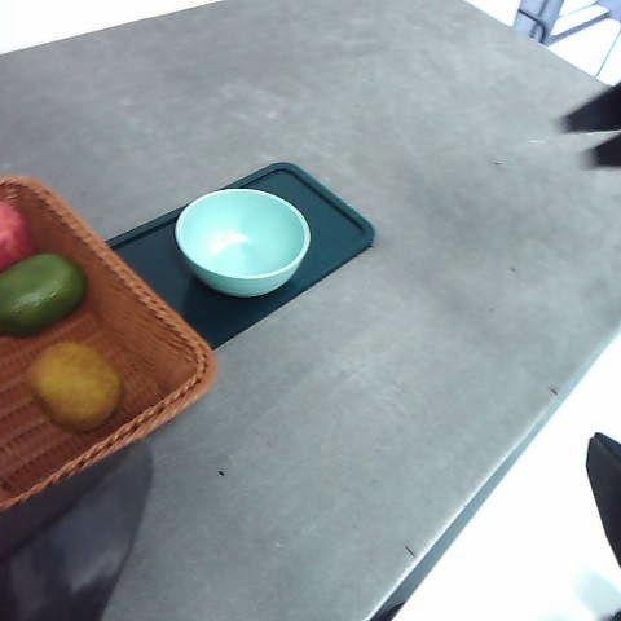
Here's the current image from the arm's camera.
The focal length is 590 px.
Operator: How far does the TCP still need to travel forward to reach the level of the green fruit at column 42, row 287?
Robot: Approx. 0.344 meters.
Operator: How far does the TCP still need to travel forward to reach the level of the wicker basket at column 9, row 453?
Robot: Approx. 0.264 meters.
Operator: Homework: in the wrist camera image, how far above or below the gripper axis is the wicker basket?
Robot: Down: 0.179 meters.
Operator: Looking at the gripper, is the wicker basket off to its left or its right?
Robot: Left.
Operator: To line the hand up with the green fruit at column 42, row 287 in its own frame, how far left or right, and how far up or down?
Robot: Left: 0.265 meters / down: 0.077 meters.
